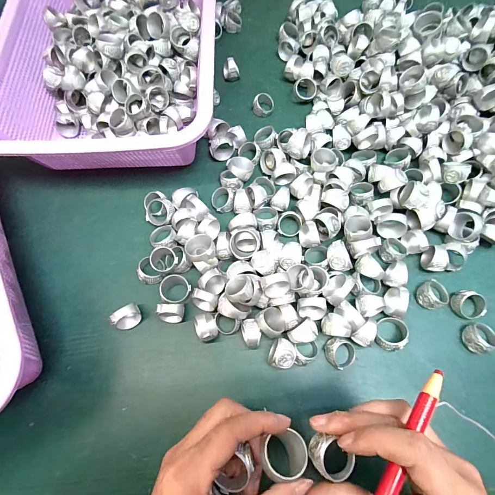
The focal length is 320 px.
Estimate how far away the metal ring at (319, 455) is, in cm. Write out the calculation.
Endpoints: (310, 439), (349, 476)
Real size ~ 3.0 cm
Size in pixels = sqrt((349 - 310)**2 + (476 - 439)**2) = 54 px
Depth = focal length * real size / size in pixels = 320 * 3.0 / 54 = 17.8 cm
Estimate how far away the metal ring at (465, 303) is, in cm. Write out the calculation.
Endpoints: (449, 305), (486, 305)
Real size ~ 3.3 cm
Size in pixels = 486 - 449 = 37 px
Depth = focal length * real size / size in pixels = 320 * 3.3 / 37 = 28.5 cm
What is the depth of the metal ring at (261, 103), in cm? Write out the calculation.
Endpoints: (263, 92), (263, 117)
Real size ~ 3.0 cm
Size in pixels = 117 - 92 = 25 px
Depth = focal length * real size / size in pixels = 320 * 3.0 / 25 = 38.4 cm
